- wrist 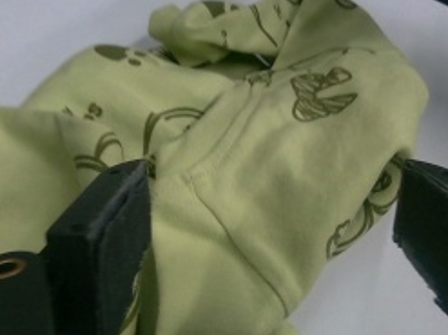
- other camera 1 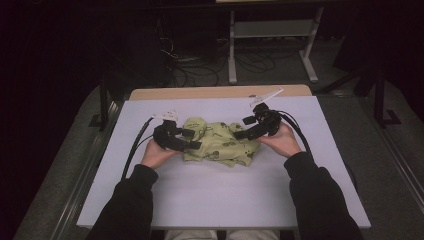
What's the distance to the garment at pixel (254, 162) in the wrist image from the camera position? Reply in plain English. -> The distance between the lens and the garment at pixel (254, 162) in the wrist image is 15.9cm.
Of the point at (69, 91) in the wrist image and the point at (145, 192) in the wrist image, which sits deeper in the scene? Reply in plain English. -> Of the point at (69, 91) in the wrist image and the point at (145, 192) in the wrist image, the one farther from the camera is the point at (69, 91) in the wrist image.
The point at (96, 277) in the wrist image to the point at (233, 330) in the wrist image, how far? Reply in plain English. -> As the crow flies, the point at (96, 277) in the wrist image to the point at (233, 330) in the wrist image is 7.6cm.
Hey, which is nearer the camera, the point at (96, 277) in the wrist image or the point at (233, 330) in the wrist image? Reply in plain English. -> Measured from the camera, the closer of the point at (96, 277) in the wrist image and the point at (233, 330) in the wrist image is the point at (96, 277) in the wrist image.
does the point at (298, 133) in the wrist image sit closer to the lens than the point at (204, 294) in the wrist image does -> no
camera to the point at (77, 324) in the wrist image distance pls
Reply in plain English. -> The camera is separated from the point at (77, 324) in the wrist image by 6.9cm.
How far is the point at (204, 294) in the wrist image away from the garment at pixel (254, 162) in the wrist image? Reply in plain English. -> The real-world distance between the point at (204, 294) in the wrist image and the garment at pixel (254, 162) in the wrist image is approximately 5.6cm.
